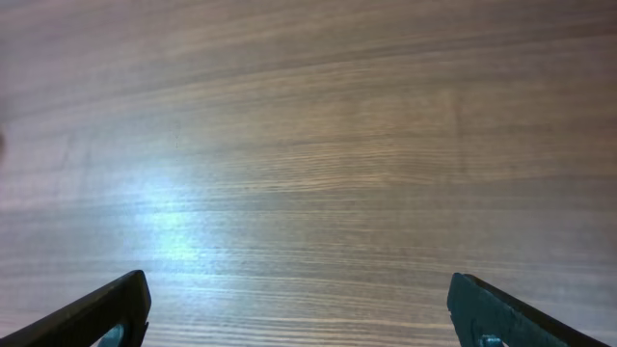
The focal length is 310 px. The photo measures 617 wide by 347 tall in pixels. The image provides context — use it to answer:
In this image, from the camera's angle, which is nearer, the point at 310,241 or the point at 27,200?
the point at 310,241

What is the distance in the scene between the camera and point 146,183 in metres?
0.363

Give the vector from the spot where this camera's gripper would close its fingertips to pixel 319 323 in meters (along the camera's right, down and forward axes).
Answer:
(0.012, 0.097, 0.178)

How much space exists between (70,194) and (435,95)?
17.35 inches

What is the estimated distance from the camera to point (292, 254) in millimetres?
298

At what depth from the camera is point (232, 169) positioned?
342mm

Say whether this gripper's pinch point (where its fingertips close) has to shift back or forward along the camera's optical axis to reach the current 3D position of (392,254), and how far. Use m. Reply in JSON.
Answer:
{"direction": "forward", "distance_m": 0.183}

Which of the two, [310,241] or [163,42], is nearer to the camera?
[310,241]

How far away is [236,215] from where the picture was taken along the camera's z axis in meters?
0.324

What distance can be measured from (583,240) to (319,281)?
0.218 metres

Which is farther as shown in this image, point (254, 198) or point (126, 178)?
point (126, 178)

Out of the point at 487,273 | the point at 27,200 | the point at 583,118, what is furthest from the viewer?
the point at 27,200

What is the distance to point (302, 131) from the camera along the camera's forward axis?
0.338 meters

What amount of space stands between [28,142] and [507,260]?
0.593m

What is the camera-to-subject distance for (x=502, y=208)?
26.9cm

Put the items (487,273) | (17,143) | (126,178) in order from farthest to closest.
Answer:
1. (17,143)
2. (126,178)
3. (487,273)

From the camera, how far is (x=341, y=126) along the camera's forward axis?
0.329 m

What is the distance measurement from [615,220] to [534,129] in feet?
0.307

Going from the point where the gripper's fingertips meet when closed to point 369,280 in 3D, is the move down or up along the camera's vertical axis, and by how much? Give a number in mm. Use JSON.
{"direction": "down", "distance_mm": 60}

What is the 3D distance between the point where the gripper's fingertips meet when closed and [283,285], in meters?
0.208

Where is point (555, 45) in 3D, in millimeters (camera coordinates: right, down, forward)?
(247, -125, 306)

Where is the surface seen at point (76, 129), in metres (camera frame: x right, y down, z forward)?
(-0.309, -0.058, 0.419)

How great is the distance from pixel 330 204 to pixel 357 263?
60 mm

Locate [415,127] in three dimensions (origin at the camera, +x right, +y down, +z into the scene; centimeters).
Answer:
(10.9, -4.5, 31.1)

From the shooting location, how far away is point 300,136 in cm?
33.7

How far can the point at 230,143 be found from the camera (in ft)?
1.163

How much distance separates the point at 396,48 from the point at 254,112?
175 mm
